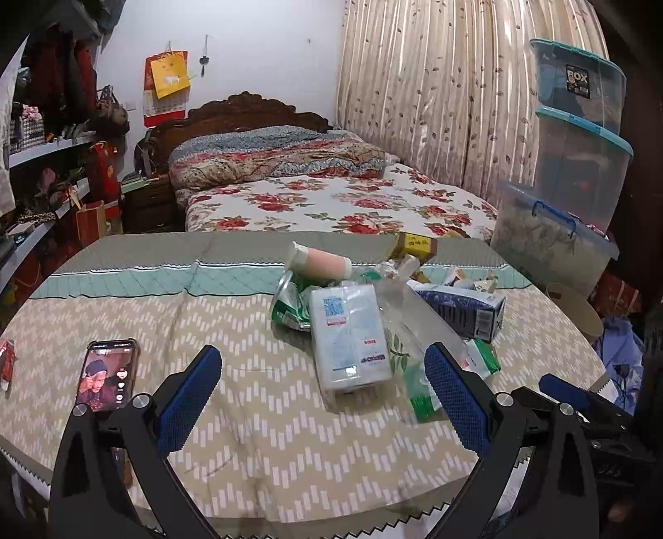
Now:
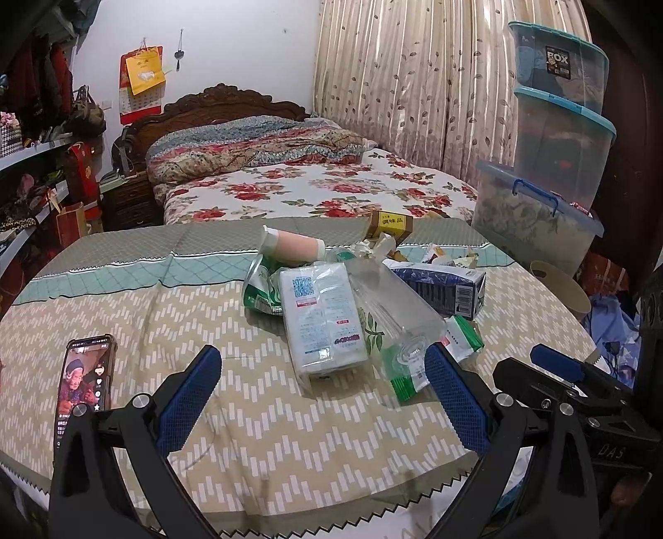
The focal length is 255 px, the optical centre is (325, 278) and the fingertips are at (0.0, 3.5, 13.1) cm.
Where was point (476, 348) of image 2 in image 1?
[493, 371]
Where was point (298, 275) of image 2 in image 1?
[329, 294]
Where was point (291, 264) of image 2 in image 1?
[319, 281]
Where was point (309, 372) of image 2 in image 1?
[336, 388]
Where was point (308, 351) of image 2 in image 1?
[336, 369]
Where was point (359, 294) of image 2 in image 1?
[384, 314]
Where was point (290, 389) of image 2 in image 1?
[314, 403]
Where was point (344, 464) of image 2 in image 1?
[363, 476]
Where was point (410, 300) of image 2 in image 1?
[432, 322]
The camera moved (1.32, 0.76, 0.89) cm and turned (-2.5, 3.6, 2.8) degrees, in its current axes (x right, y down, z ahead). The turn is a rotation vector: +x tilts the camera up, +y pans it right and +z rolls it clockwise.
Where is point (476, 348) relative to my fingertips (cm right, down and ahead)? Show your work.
Same point in image 1: (493, 371)
Lens distortion: too large to triangulate
Depth ≈ 18.8 cm
Right of the camera ≈ 13.2 cm
Down from the camera ≈ 6.1 cm
Offset = (right, down, depth) - fingertips = (13.2, 6.1, 18.8) - (0.0, 3.5, 13.1) = (13.2, 2.6, 5.7) cm
Would the fingertips close on that exact spot? no
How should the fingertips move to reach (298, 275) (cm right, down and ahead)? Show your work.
Same point in image 1: (329, 294)
Lens distortion: small
Without the rotation = (329, 294) rotated by (2.5, -3.6, -2.8) degrees = (313, 283)
Shift in x = 313 - 298 = 15 px
Pixels from centre = 313 - 325 = -12 px
Depth = (focal length × move right - pixels from centre × move ahead) / shift = (255 × 1.32 - (-12) × 0.89) / 15 = (336.6 - (-10.68)) / 15 = 347.28 / 15 = 23.2 cm
Right of the camera = (x - centre x) × depth / focal length = (298 - 325) × 23.2 / 255 = -2.5 cm
Down from the camera = (y - centre y) × depth / focal length = (275 - 278) × 23.2 / 255 = -0.3 cm
Offset = (right, down, depth) - fingertips = (-2.5, -0.3, 23.2) - (0.0, 3.5, 13.1) = (-2.5, -3.8, 10.1) cm
Would the fingertips close on that exact spot? no
